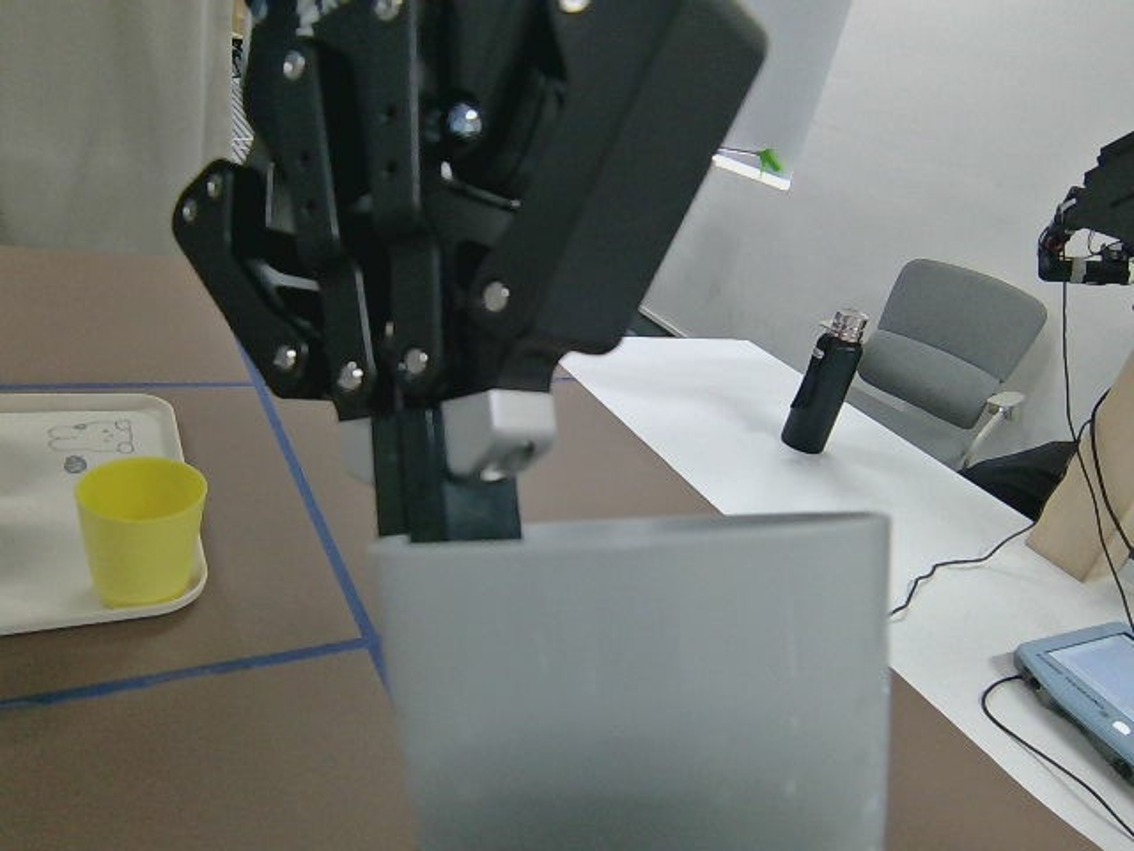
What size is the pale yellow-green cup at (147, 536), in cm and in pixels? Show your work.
True size: about 9.6 cm
Endpoints: (136, 459), (157, 601)
Apparent size = sqrt((157 - 136)^2 + (601 - 459)^2) = 144 px
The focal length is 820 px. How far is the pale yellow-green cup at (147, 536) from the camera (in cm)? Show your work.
Distance from the camera = focal length * true size / apparent size = 820 * 9.6 / 144 = 54.7 cm
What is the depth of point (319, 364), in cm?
18.2
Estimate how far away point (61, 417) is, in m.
0.725
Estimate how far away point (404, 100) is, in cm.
15.3
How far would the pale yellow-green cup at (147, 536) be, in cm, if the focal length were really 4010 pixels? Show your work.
Distance from the camera = focal length * true size / apparent size = 4010 * 9.6 / 144 = 267.3 cm
